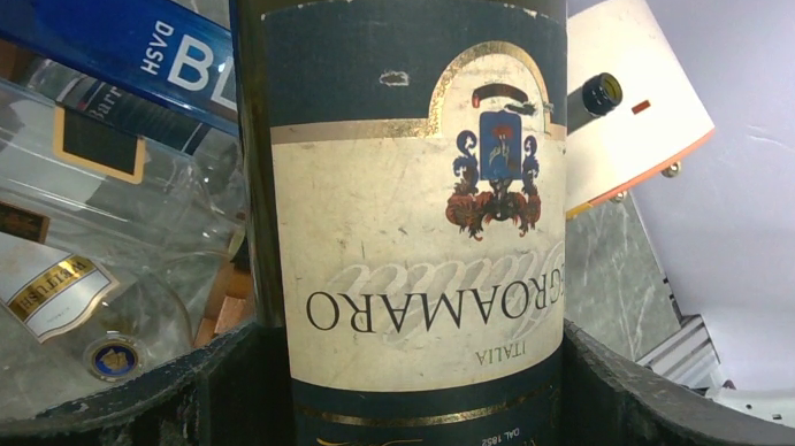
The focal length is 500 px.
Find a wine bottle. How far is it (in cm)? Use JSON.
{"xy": [403, 75], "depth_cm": 8.6}
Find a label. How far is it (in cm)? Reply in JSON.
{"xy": [50, 284], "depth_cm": 32.4}
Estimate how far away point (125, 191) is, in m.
0.270
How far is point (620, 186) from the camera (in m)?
0.481
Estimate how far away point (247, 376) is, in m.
0.107
